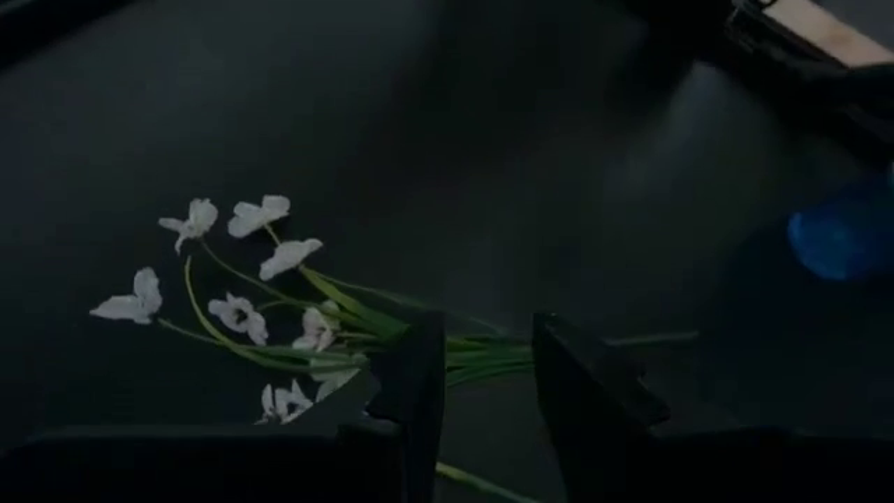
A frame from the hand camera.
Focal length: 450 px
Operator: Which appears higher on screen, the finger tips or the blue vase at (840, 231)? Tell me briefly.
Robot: In the photo, the blue vase at (840, 231) appears higher than the finger tips.
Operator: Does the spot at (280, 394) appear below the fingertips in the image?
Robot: Yes.
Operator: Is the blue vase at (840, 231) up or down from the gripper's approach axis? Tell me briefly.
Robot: It's down in the gripper's frame.
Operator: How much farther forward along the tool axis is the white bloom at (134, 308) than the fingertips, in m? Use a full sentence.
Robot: Ignoring sideways offset, the white bloom at (134, 308) is ahead of the fingertips along the gripper's axis by 0.13 m.
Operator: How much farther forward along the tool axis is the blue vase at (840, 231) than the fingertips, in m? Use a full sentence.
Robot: Ignoring sideways offset, the blue vase at (840, 231) is ahead of the fingertips along the gripper's axis by 0.23 m.
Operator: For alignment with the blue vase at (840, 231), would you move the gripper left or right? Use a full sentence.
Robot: Measured against the claw, the blue vase at (840, 231) lies right.
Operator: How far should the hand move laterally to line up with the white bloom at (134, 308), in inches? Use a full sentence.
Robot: Relative to the jaws, the side-to-side position of the white bloom at (134, 308) is 7 in to the left.
